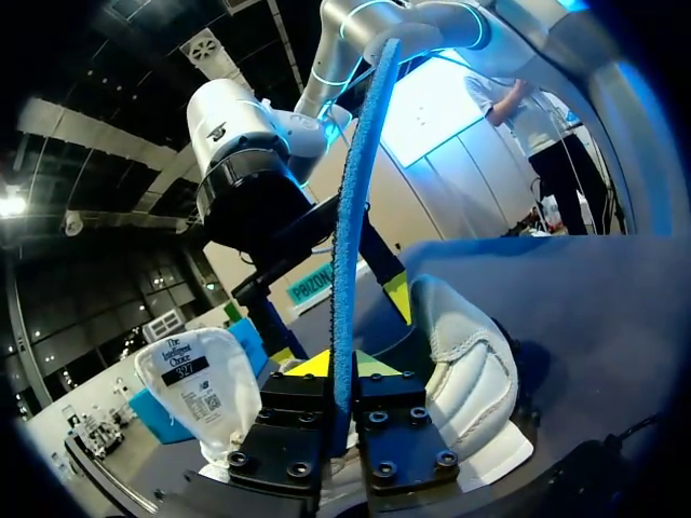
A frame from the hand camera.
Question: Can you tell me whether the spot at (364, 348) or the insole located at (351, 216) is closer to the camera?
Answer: the insole located at (351, 216)

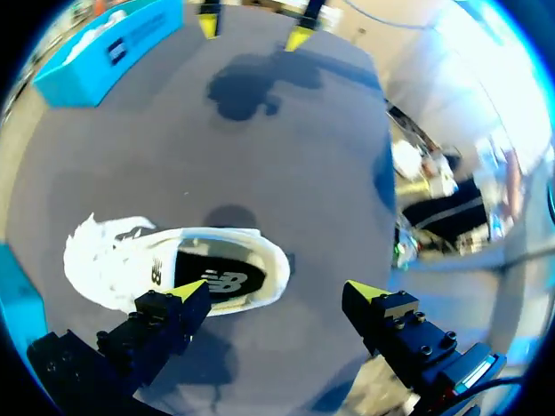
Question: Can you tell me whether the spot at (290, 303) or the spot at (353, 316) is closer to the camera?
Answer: the spot at (353, 316)

